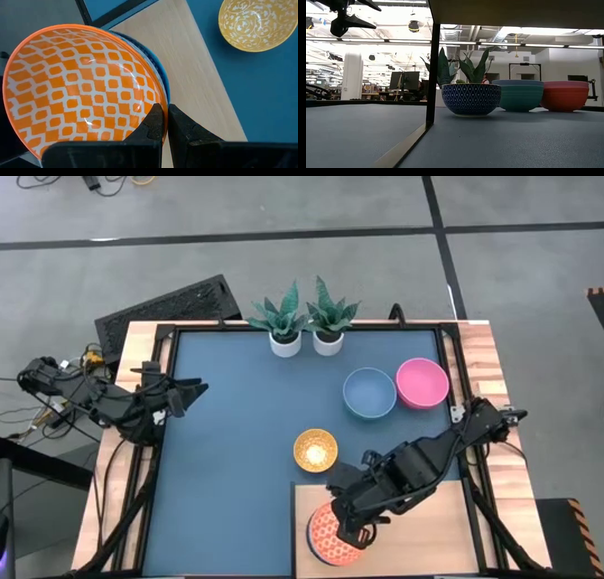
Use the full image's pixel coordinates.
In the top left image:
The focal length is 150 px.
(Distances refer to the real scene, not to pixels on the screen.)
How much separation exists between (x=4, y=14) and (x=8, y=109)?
81.28 inches

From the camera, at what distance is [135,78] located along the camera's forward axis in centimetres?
13.9

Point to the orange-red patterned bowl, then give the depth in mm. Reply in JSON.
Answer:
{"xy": [79, 89], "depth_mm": 147}

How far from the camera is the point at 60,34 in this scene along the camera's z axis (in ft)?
0.354

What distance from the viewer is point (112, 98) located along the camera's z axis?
0.485ft

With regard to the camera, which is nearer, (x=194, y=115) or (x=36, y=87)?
(x=36, y=87)

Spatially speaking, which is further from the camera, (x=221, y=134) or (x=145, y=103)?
(x=221, y=134)

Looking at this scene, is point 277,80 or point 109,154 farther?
point 277,80

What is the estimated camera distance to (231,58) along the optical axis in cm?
32.0

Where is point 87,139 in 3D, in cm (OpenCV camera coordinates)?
(-6.1, 5.2, 14.3)

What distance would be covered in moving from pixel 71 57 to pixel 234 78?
313 millimetres

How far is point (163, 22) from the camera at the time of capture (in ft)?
0.670

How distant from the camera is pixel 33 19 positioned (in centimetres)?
141.2

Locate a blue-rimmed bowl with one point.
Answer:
[160, 77]

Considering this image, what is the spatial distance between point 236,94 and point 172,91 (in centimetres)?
19.1

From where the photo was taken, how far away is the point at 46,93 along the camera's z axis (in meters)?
0.137

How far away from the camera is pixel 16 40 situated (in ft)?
4.853

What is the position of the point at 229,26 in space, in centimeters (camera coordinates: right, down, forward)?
(16.3, -12.0, 30.8)

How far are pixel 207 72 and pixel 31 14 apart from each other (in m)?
1.840
